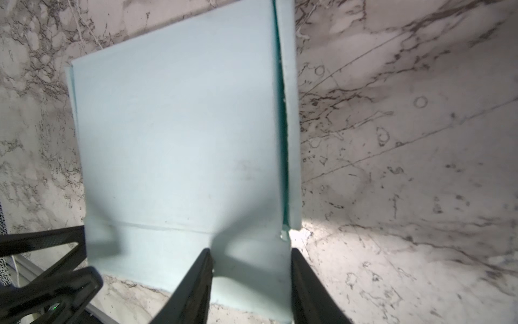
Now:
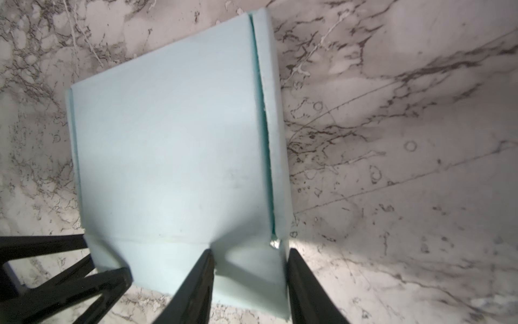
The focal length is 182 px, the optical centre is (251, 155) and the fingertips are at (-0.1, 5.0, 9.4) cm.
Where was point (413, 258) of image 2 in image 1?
[425, 220]
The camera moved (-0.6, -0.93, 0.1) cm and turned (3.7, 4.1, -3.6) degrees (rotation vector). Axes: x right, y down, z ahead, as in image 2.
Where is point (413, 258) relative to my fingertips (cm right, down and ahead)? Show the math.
Match in image 1: (425, 220)
Lens distortion: small, but non-square pixels can throw off triangulation
Depth by eye ≈ 10.2 cm
Right of the camera ≈ 9.1 cm
Down from the camera ≈ 5.4 cm
Offset = (right, down, depth) - fingertips = (9.1, 5.4, 10.2) - (-0.1, 5.0, 9.4) = (9.2, 0.4, 0.8) cm
Is that point where the fingertips would close? no
